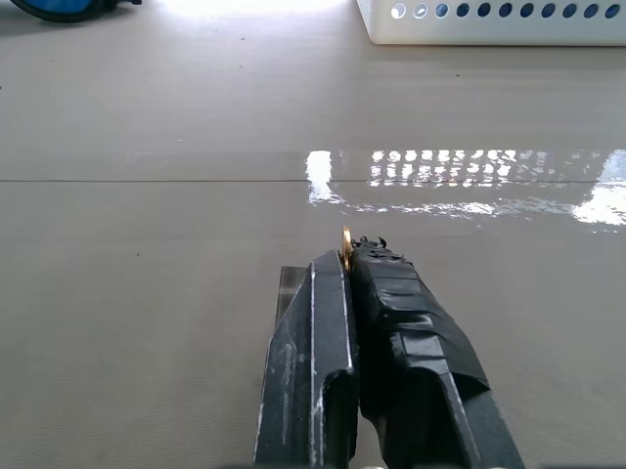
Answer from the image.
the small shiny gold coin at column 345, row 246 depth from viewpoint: 10.0 centimeters.
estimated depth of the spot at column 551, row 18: 27.2 centimeters.
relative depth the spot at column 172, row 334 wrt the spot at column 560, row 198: -5.0 centimeters.
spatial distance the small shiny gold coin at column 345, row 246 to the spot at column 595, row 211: 13.1 centimeters.
